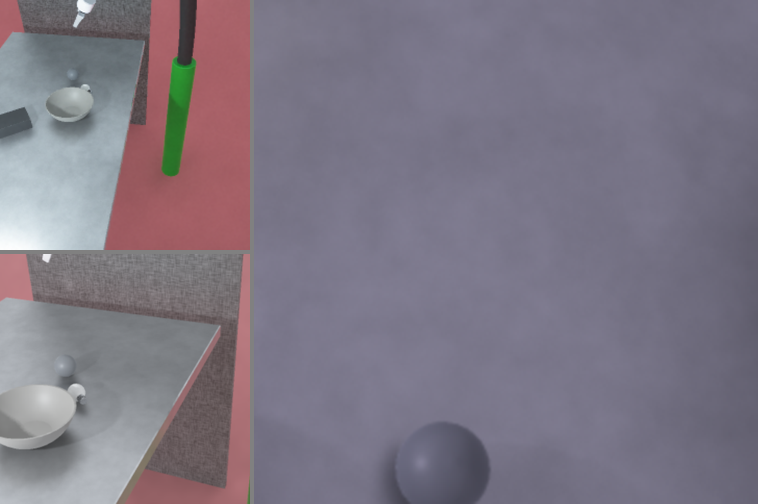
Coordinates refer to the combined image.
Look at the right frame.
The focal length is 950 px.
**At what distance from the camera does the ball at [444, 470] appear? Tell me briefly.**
40.0 cm or so.

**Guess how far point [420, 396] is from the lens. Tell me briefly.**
Depth: 45.2 cm.

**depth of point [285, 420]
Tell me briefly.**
Depth: 42.9 cm.

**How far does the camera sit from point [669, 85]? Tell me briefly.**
It's roughly 55.8 cm from the lens.

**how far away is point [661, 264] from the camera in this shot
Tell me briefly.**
It's 51.6 cm away.

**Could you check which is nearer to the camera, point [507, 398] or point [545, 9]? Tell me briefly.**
Pretty sure it's point [507, 398].

